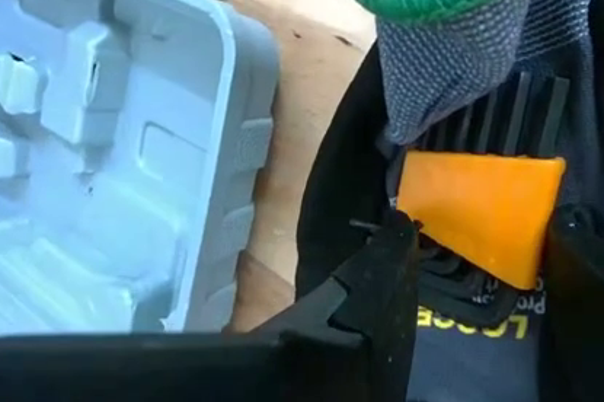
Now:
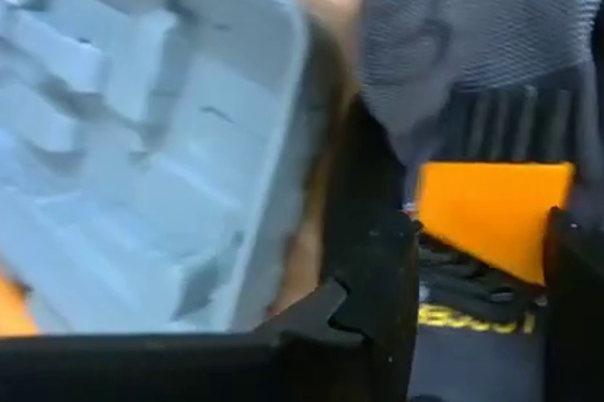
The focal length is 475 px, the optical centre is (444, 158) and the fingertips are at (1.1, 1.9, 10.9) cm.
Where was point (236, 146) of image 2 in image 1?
[181, 162]
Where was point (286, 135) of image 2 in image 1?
[223, 149]
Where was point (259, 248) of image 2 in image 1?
[203, 270]
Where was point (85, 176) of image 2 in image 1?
[29, 201]
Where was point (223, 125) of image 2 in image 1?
[167, 141]
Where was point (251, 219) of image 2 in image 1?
[195, 239]
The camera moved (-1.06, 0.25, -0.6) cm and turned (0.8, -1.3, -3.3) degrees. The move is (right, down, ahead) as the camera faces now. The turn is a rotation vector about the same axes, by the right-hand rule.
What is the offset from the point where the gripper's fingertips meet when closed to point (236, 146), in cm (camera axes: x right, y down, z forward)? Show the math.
Match in image 1: (181, 162)
Lens distortion: small
Without the rotation = (181, 162) rotated by (-0.8, 1.3, 3.3) degrees = (195, 154)
Shift in x = 195 - 236 = -41 px
Pixels from centre = 195 - 444 = -249 px
Depth = (focal length * move right - pixels from centre * move ahead) / shift = (475 * (-1.06) - (-249) * (-0.6)) / (-41) = (-503.5 - 149.4) / (-41) = -652.9 / (-41) = 15.9 cm
Right of the camera = (x - centre x) * depth / focal length = (236 - 444) * 15.9 / 475 = -7.0 cm
Down from the camera = (y - centre y) * depth / focal length = (146 - 158) * 15.9 / 475 = -0.4 cm
Offset = (right, down, depth) - fingertips = (-7.0, -0.4, 15.9) - (1.1, 1.9, 10.9) = (-8.1, -2.3, 5.0) cm
Between the fingers? no
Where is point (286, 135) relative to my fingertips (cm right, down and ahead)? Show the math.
Match in image 1: (223, 149)
Lens distortion: small
Without the rotation = (223, 149) rotated by (-0.8, 1.3, 3.3) degrees = (237, 143)
Shift in x = 237 - 286 = -49 px
Pixels from centre = 237 - 444 = -207 px
Depth = (focal length * move right - pixels from centre * move ahead) / shift = (475 * (-1.06) - (-207) * (-0.6)) / (-49) = (-503.5 - 124.2) / (-49) = -627.7 / (-49) = 12.8 cm
Right of the camera = (x - centre x) * depth / focal length = (286 - 444) * 12.8 / 475 = -4.3 cm
Down from the camera = (y - centre y) * depth / focal length = (135 - 158) * 12.8 / 475 = -0.6 cm
Offset = (right, down, depth) - fingertips = (-4.3, -0.6, 12.8) - (1.1, 1.9, 10.9) = (-5.4, -2.5, 1.9) cm
Between the fingers? no
